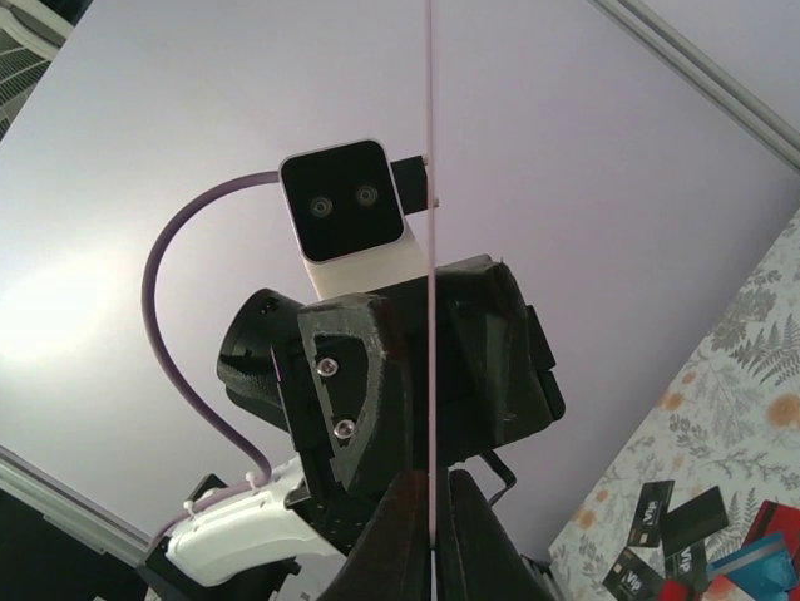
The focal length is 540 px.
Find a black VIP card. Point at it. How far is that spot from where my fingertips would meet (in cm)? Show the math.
Where the fingertips would meet: pixel (440, 496), depth ≈ 9.5 cm
Black VIP card: pixel (655, 497), depth ≈ 65.8 cm
Forward = object depth - fingertip depth = 65.8 - 9.5 = 56.3 cm
Right of the fingertips ≈ 27.5 cm
Down from the fingertips ≈ 20.3 cm
Distance = √(forward² + right² + down²) = √(56.3² + 27.5² + 20.3²) = 65.9 cm
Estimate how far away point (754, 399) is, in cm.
61.7
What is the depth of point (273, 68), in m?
0.721
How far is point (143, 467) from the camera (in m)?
0.773
